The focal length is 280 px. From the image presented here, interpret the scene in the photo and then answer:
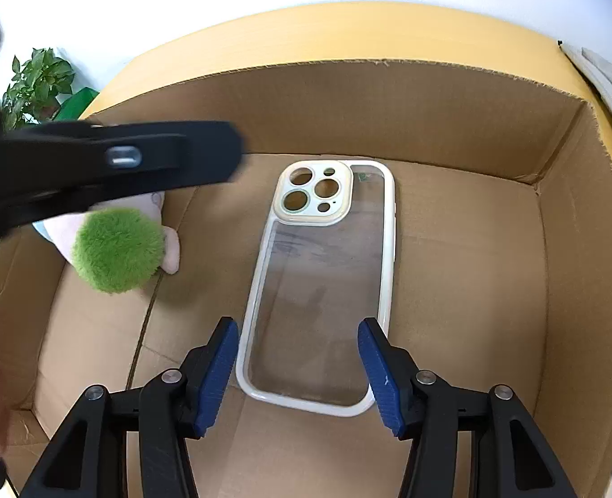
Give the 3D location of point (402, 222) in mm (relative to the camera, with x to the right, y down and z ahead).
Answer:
(57, -16, 155)

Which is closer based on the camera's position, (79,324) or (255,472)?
(255,472)

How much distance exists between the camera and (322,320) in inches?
5.53

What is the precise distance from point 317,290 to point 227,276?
5.8 centimetres

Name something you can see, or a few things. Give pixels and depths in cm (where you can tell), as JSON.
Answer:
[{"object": "phone case", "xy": [322, 287], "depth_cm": 14.8}, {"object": "green plant", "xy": [39, 82]}, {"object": "cardboard box", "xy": [589, 255]}, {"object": "fuzzy green ball", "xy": [120, 251]}]

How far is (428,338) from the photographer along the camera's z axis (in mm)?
125

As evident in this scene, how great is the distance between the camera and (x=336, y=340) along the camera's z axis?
0.13 metres

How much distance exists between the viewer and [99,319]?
0.18 m

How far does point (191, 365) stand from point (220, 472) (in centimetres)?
10.6

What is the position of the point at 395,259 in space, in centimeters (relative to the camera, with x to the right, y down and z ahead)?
(4.9, 0.6, 14.5)

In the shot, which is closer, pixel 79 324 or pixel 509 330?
pixel 509 330

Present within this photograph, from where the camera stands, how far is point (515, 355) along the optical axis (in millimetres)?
110

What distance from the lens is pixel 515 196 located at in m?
0.15

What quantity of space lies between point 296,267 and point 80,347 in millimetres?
211

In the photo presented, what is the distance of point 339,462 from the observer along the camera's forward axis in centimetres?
11.1

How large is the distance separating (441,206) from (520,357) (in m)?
0.10

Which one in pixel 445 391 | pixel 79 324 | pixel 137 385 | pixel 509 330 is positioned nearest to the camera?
pixel 445 391

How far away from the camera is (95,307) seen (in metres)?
0.19
